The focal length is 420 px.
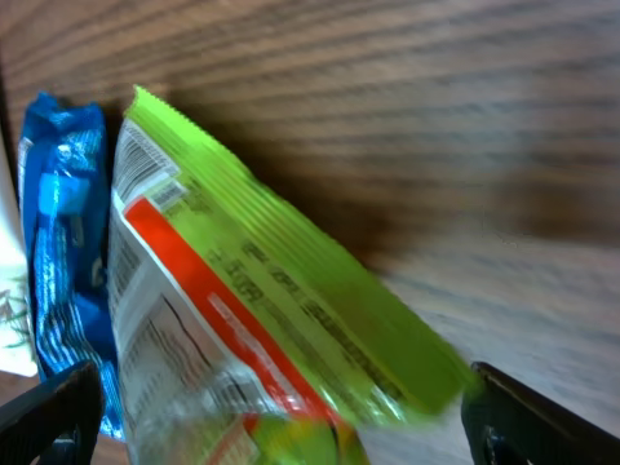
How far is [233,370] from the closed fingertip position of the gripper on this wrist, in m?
0.01

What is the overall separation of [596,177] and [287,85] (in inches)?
3.74

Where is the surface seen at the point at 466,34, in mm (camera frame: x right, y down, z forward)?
(43, -54, 117)

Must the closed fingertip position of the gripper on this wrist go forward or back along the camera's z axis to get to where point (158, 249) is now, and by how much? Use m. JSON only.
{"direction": "forward", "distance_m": 0.024}

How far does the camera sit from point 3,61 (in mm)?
212

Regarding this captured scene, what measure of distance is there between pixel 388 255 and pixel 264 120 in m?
0.07

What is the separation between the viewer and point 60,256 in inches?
7.06

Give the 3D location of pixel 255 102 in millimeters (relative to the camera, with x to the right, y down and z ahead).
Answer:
(-20, -47, 152)

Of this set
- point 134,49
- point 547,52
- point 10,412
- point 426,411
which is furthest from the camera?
point 134,49

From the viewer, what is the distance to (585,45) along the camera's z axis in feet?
0.35

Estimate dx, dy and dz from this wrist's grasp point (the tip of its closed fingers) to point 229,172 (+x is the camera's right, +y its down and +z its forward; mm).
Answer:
(-17, -53, 30)

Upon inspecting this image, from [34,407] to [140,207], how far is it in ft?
0.23

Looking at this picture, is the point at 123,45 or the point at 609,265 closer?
the point at 609,265

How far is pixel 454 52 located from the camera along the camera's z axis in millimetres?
119

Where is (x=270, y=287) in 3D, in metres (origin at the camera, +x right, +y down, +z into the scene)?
(-0.010, 0.013, 0.102)

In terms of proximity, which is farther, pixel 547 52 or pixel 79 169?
pixel 79 169

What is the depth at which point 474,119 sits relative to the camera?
0.400ft

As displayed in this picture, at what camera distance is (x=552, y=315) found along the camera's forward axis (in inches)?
5.05

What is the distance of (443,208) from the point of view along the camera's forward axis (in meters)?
0.13

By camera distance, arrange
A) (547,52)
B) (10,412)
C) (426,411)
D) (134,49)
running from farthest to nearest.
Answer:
(134,49) → (547,52) → (426,411) → (10,412)

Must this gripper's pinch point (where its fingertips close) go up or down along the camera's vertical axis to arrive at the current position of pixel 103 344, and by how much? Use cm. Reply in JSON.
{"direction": "down", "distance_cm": 2.4}

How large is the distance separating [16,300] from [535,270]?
279mm

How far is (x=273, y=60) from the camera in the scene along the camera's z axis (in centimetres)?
14.4

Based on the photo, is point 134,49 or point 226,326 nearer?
point 226,326

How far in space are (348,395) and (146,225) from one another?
0.08 m

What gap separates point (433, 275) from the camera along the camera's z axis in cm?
14.1

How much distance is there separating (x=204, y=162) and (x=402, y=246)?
7.0 centimetres
